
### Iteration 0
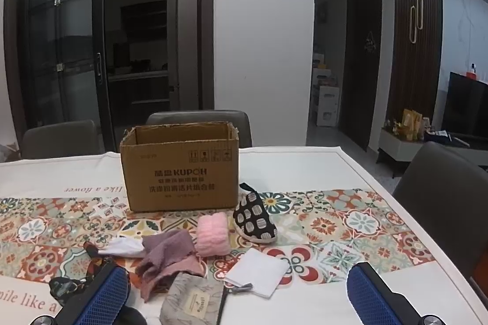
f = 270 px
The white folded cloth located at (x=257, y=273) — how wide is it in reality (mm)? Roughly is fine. 78 millimeters

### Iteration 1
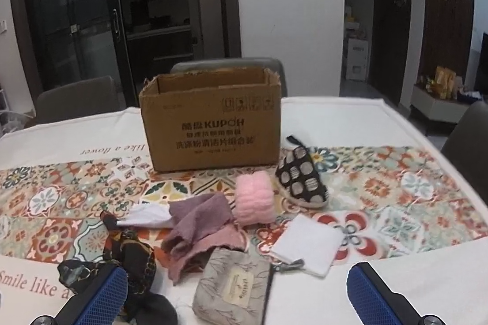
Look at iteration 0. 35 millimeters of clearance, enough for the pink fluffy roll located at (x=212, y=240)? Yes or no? No
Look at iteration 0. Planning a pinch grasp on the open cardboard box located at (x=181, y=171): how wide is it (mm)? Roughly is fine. 232 millimeters
